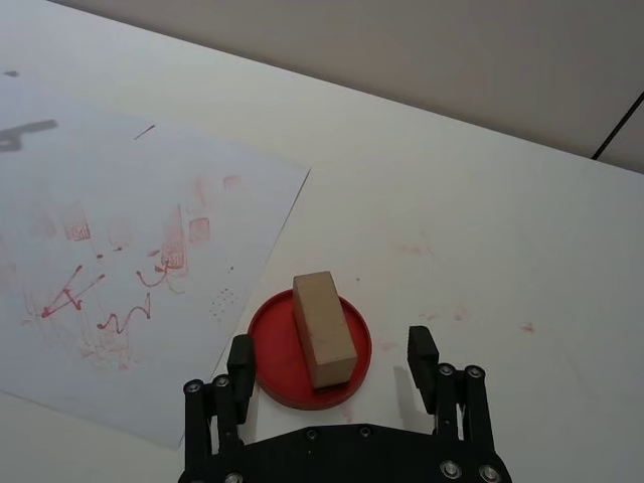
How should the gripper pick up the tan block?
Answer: The gripper should close its fingers on the block's two long, opposite sides and lift it straight up.
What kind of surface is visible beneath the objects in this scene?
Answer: A white, flat tabletop-like surface.
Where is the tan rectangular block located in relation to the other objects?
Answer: The tan block is resting on the round red object.
what depth is the point at pixel (324, 326) at
Report lengths in cm.
Answer: 18.6 centimeters
